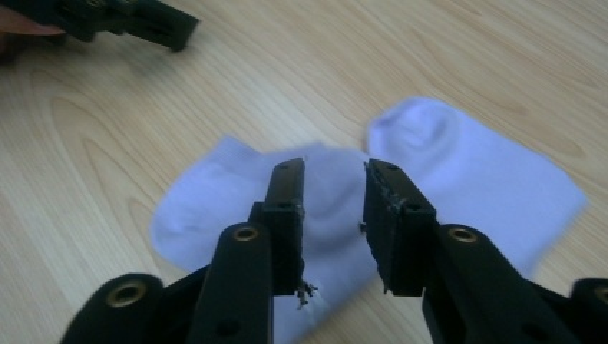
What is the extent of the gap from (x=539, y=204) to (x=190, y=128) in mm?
200

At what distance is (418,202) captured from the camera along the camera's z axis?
7.8 cm

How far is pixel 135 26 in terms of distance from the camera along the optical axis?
18.0 centimetres

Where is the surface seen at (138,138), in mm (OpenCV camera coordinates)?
(-96, -20, 181)

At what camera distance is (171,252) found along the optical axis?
15.2 centimetres

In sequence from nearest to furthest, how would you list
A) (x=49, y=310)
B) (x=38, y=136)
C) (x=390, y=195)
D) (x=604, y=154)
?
(x=390, y=195) < (x=49, y=310) < (x=38, y=136) < (x=604, y=154)

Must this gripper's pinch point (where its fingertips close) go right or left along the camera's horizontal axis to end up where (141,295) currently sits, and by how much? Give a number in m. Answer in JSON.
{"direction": "left", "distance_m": 0.039}

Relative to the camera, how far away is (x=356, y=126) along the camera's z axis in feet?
0.639

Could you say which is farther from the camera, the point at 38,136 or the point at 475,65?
the point at 475,65

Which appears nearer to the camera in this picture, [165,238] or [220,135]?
[165,238]

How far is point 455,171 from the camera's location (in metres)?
0.176

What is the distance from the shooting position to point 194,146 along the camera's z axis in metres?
0.181

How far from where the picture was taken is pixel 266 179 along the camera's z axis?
171 millimetres

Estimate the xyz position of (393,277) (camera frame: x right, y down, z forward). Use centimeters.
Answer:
(2.3, 2.7, 8.0)

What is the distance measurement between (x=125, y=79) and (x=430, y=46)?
0.702 ft

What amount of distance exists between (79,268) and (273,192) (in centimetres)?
12.5

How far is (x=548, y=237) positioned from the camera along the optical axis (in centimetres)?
15.4

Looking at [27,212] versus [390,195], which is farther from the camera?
[27,212]

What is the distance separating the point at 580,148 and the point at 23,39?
0.372m

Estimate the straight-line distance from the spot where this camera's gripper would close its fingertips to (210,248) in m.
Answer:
0.076

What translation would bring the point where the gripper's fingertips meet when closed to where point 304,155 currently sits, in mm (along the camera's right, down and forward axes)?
(-8, -18, 70)

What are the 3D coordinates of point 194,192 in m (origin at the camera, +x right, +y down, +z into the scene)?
(-0.058, 0.011, 0.166)

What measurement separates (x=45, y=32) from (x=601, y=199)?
1.075 feet

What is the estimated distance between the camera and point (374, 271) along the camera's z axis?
6.14 inches

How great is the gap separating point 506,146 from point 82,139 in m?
0.249

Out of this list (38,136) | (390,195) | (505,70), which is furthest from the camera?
(505,70)

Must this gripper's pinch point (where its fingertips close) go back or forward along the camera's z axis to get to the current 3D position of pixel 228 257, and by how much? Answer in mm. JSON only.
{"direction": "back", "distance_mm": 48}
